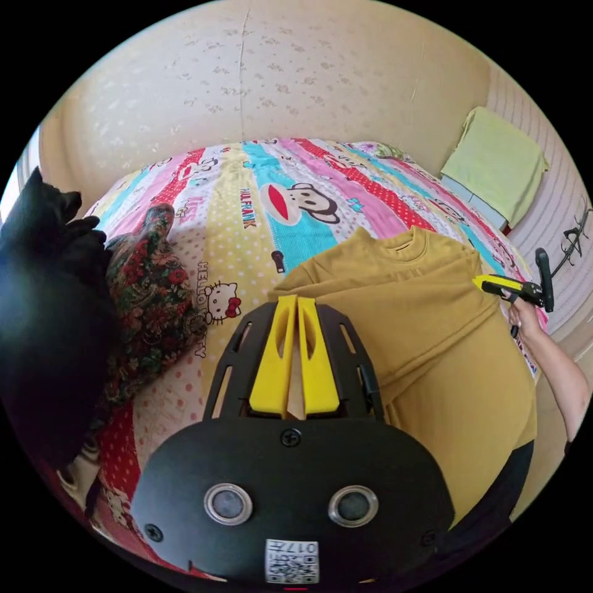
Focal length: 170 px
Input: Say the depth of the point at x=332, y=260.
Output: Around 0.280 metres.
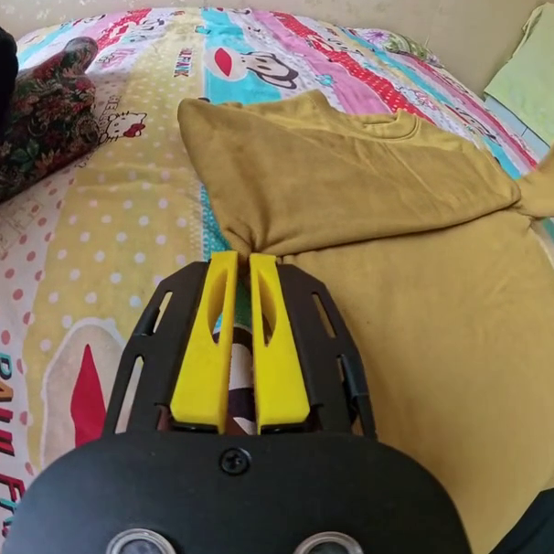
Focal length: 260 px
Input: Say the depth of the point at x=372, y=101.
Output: Around 0.427 metres.
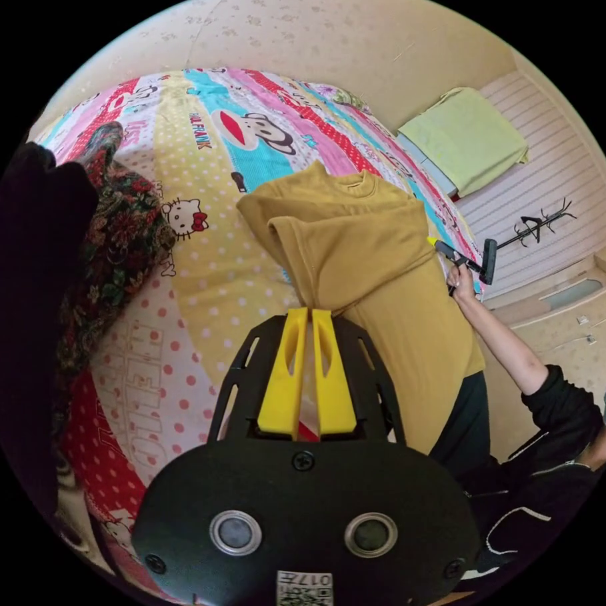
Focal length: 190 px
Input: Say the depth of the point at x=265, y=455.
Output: Around 0.044 metres.
